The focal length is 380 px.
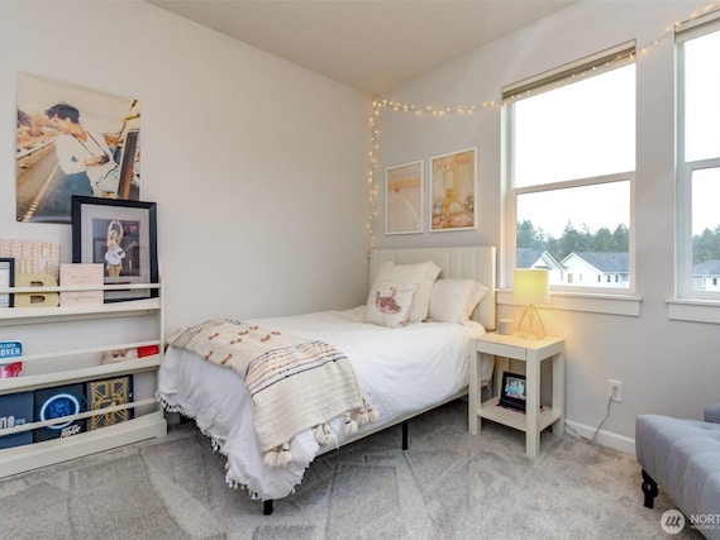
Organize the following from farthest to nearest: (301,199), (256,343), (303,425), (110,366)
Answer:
1. (301,199)
2. (110,366)
3. (256,343)
4. (303,425)

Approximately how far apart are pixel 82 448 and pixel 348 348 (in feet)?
5.16

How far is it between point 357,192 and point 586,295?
87.3 inches

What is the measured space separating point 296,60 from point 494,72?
1.60 metres

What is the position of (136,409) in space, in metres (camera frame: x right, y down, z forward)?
(-1.42, 0.88, 2.46)

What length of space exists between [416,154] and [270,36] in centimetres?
148

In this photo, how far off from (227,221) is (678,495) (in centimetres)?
290

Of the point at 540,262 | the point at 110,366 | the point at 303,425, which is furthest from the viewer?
the point at 540,262

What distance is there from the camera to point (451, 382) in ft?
7.63

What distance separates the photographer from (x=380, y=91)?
3.76 m

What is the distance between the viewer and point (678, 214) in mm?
2028

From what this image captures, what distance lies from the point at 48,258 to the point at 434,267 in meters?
2.42

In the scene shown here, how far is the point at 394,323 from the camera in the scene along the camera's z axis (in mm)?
2544

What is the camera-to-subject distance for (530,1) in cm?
240

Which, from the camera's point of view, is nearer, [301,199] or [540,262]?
[540,262]

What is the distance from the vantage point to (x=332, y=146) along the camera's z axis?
3544 millimetres

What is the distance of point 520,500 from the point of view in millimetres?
1715

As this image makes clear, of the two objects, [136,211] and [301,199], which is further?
[301,199]

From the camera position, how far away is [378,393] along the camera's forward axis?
6.18ft

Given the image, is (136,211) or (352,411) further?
(136,211)

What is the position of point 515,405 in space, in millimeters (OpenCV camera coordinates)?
(993, 861, 2390)

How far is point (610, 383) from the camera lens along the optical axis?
7.35 feet

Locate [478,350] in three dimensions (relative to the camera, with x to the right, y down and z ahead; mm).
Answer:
(758, 514, 2392)
